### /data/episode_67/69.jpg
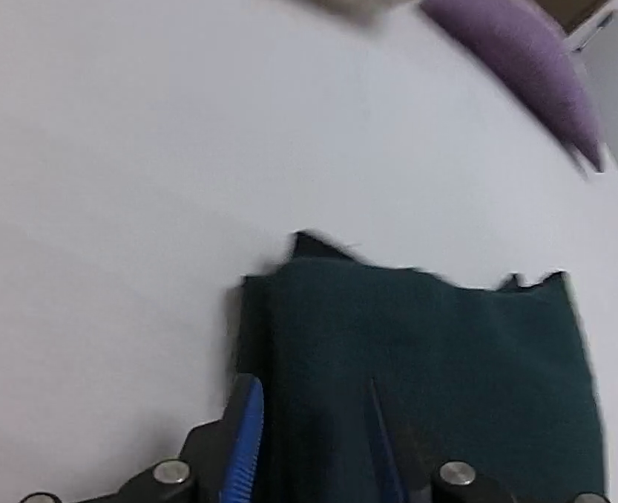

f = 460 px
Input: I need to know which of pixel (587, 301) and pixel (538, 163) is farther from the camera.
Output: pixel (538, 163)
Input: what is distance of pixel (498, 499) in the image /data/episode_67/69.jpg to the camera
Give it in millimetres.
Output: 66 millimetres
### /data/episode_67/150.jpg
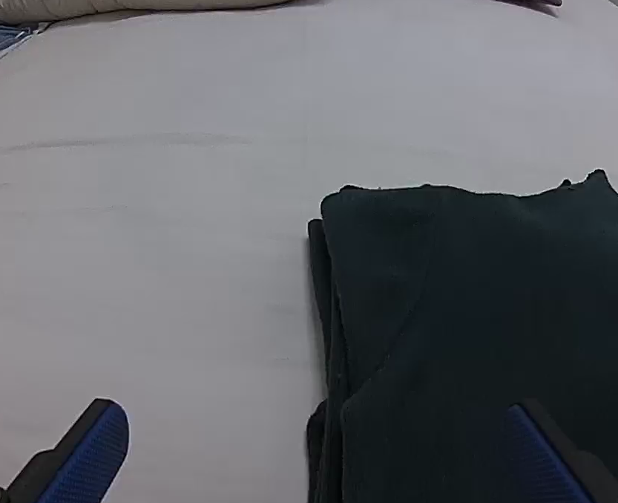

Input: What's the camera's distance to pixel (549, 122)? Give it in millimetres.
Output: 458 millimetres
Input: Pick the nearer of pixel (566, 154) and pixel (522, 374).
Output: pixel (522, 374)
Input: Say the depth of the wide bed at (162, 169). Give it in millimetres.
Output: 391 millimetres
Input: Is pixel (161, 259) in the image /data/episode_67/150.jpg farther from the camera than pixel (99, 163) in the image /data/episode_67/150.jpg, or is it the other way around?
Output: pixel (99, 163) in the image /data/episode_67/150.jpg
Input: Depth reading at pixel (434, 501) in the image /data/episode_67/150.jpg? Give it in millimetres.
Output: 171 millimetres
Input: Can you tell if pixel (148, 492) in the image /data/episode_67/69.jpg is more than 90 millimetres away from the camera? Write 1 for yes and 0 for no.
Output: 0
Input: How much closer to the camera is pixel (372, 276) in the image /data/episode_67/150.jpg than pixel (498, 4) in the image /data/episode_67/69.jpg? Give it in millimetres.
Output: 359 millimetres
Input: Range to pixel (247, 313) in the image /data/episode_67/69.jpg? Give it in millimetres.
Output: 185 millimetres
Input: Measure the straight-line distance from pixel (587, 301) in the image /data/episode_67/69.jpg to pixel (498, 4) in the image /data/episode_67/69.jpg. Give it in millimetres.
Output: 518 millimetres
